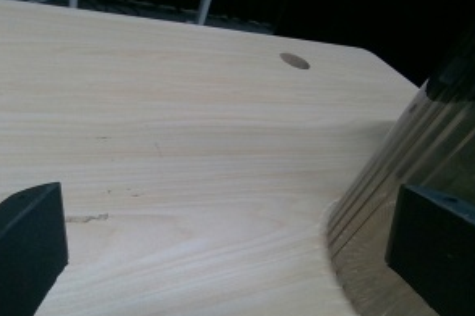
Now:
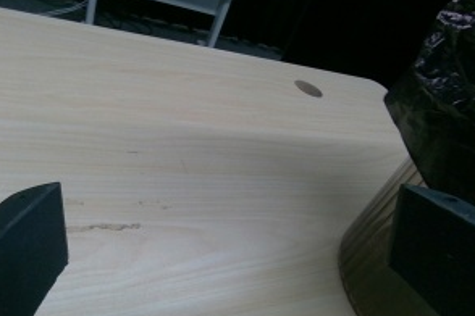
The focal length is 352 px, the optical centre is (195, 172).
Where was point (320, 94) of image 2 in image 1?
[307, 66]
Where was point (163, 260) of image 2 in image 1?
[134, 251]
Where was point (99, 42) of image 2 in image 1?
[67, 24]
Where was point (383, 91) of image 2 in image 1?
[377, 60]
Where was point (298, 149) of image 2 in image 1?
[282, 124]
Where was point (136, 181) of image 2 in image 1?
[105, 168]
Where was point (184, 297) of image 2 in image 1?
[157, 290]
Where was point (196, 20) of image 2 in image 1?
[183, 0]
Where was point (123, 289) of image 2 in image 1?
[88, 286]
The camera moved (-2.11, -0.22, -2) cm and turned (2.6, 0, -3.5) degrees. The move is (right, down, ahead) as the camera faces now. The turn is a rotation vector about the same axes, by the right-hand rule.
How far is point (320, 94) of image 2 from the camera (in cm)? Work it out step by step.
In image 1: (307, 66)
Lens distortion: small
Corrected for the turn = (307, 66) rotated by (-2.6, 0, 3.5) degrees = (311, 90)
Parallax in x = 311 - 320 = -9 px, too small to triangulate
Estimated depth ≈ 56.6 cm
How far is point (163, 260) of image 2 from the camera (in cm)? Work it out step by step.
In image 1: (134, 251)
Lens distortion: small
Corrected for the turn = (134, 251) rotated by (-2.6, 0, 3.5) degrees = (128, 264)
Parallax in x = 128 - 163 = -35 px
Pixels from centre = 128 - 195 = -67 px
Depth = (focal length · move right - pixels from centre · move ahead) / parallax = (352 · (-2.11) - (-67) · (-2)) / (-35) = (-742.72 - 134) / (-35) = -876.72 / (-35) = 25.0 cm
